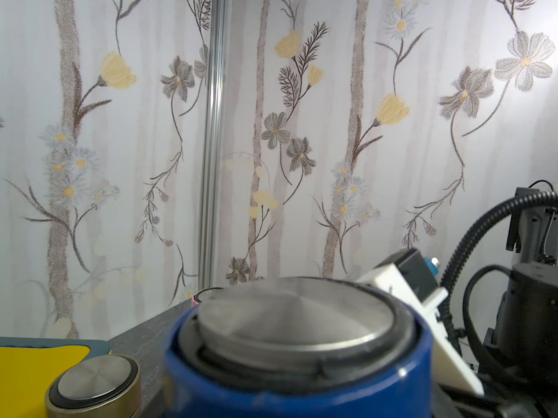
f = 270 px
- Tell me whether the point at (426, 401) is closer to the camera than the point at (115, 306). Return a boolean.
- True
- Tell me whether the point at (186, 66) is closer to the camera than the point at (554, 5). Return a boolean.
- False
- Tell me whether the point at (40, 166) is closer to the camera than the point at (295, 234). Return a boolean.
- True
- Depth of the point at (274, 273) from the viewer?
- That's 855 mm.
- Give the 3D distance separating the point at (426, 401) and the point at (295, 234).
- My estimate is 760 mm.
